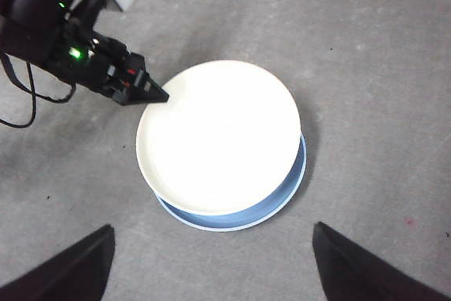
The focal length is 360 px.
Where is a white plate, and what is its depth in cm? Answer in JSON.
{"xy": [217, 135], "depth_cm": 43.1}
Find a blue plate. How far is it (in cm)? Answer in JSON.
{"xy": [267, 210], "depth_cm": 40.8}
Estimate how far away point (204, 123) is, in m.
0.439
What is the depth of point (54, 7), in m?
0.325
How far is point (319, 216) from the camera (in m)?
0.412
